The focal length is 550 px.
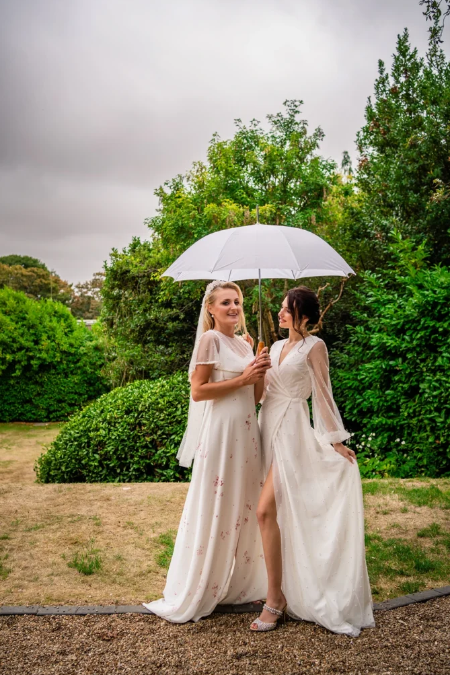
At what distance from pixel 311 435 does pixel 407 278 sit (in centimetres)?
483

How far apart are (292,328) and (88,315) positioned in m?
36.5

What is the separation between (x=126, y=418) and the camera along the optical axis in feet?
24.6

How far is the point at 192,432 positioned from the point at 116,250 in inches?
361

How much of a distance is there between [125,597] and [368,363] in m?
5.16

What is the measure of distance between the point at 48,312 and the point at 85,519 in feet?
33.9

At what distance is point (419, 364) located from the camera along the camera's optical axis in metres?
6.95

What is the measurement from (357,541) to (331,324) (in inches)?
258

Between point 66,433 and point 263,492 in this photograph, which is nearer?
point 263,492

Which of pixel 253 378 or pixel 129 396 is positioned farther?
pixel 129 396

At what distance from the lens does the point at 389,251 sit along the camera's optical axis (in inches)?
343

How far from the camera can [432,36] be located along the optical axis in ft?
14.2

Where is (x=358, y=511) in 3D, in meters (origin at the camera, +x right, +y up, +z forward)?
(0.78, -1.02, 3.25)

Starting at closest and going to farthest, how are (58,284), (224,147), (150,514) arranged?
(150,514), (224,147), (58,284)

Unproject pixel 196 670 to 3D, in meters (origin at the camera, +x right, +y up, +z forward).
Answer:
(-0.14, -1.65, 2.73)

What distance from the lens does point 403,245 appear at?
8054mm

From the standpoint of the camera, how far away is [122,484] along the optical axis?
691cm

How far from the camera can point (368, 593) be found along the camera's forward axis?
3243mm

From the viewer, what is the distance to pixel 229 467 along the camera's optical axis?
3.35 meters

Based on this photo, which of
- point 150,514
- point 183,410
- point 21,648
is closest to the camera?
point 21,648

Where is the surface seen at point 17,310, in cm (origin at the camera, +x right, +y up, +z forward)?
(-545, 71, 1449)

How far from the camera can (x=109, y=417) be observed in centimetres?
764
